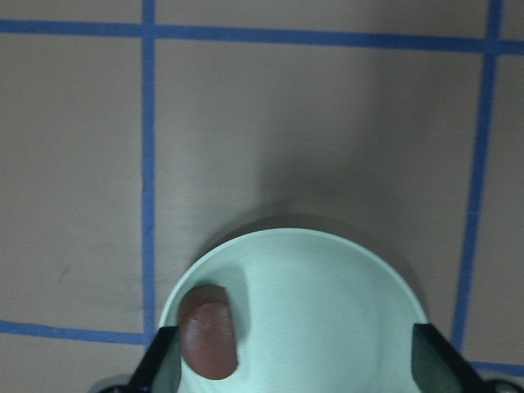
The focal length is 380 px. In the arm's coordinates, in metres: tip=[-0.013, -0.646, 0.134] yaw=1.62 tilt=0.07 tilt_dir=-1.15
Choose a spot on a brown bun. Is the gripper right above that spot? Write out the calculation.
Brown bun: at (209, 339)
Where the gripper would land: (291, 253)
Error right in the picture ≈ -0.057 m
Error up in the picture ≈ -0.051 m
Picture right, in the arm's axes = (cos(yaw), sin(yaw)) = (cos(1.62), sin(1.62)) = (-0.049, 0.999)
Picture up, in the arm's axes = (-sin(yaw), cos(yaw)) = (-0.999, -0.049)
Move = error right × picture right + error up × picture up = -0.057 × (-0.049, 0.999) + (-0.051) × (-0.999, -0.049) = (0.054, -0.054) m
New position = tip + move = (-0.013, -0.646) + (0.054, -0.054) = (0.041, -0.700) m
Distance to move = √(0.054² + (-0.054)²) = 0.076 m
Lined up (within 0.02 m)? 0.076 ≥ 0.02, so no
